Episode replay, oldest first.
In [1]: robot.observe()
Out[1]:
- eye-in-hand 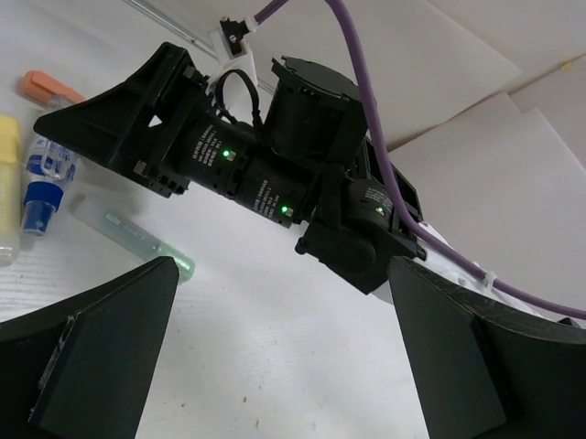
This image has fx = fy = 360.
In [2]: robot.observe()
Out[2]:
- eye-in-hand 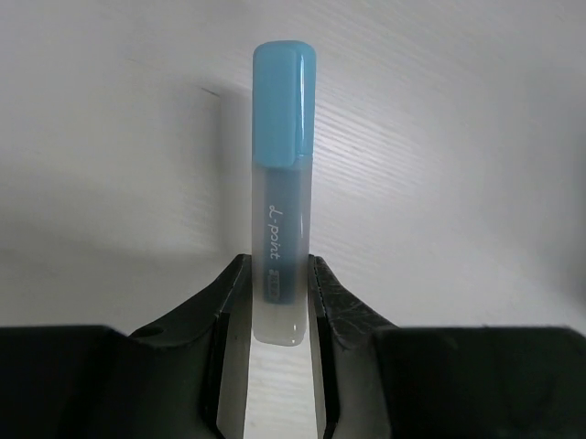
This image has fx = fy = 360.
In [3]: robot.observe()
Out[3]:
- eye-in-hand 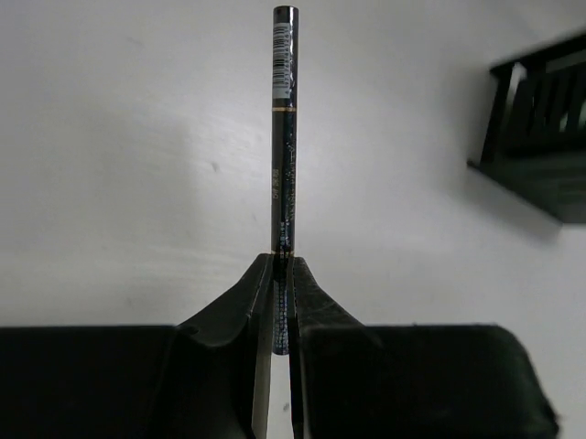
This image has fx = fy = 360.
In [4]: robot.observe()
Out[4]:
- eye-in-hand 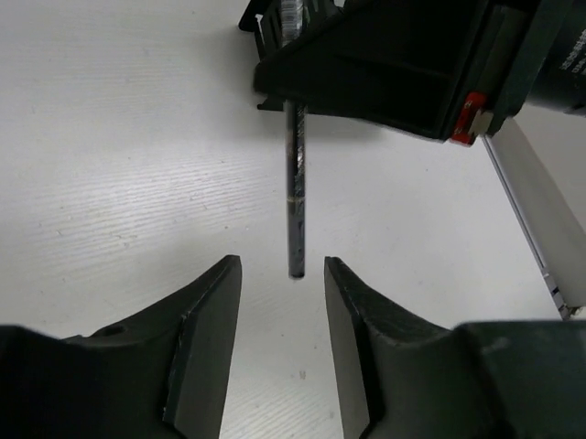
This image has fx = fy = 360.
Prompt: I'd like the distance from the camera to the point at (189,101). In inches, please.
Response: approximately 13.2 inches

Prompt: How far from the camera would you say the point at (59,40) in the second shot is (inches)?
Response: approximately 5.9 inches

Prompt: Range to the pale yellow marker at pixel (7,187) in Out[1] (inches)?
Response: approximately 10.1 inches

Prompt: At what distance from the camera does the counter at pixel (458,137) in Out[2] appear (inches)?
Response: approximately 8.3 inches

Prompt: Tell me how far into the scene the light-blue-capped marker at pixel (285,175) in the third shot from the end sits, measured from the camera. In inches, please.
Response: approximately 5.1 inches

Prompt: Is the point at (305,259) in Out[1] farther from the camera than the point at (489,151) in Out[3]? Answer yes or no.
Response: yes

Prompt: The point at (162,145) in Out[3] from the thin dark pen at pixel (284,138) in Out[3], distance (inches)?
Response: approximately 4.1 inches

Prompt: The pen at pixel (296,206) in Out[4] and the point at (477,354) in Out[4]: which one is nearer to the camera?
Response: the point at (477,354) in Out[4]

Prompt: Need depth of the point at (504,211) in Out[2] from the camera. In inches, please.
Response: approximately 9.0 inches

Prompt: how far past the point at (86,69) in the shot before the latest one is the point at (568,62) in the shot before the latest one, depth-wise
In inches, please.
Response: approximately 4.3 inches

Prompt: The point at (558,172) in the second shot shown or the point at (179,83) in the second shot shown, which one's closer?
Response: the point at (179,83) in the second shot shown

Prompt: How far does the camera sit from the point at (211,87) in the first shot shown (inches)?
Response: approximately 11.0 inches

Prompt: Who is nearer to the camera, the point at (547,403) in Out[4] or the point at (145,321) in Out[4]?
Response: the point at (547,403) in Out[4]

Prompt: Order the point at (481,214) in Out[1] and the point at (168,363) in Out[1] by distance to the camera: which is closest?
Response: the point at (168,363) in Out[1]

